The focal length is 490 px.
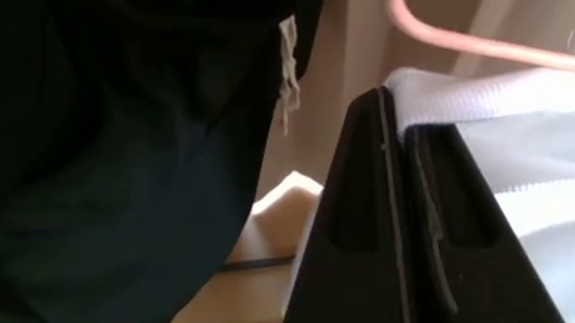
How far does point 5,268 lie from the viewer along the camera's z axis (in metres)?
0.301

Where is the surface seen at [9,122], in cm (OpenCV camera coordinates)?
(-13.2, -2.0, 25.1)

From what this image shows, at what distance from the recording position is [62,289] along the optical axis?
1.114ft

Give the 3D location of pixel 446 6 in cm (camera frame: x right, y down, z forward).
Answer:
(25.3, -24.6, 72.0)

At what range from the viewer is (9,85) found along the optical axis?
24.1 cm

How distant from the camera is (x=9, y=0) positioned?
0.220 m

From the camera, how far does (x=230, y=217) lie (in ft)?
1.601

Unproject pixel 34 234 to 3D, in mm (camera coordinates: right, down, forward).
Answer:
(-143, 41, 301)

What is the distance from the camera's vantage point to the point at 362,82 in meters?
0.882

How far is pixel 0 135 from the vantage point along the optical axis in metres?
0.252

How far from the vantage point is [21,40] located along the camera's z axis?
23.3 cm

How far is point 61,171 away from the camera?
0.283m
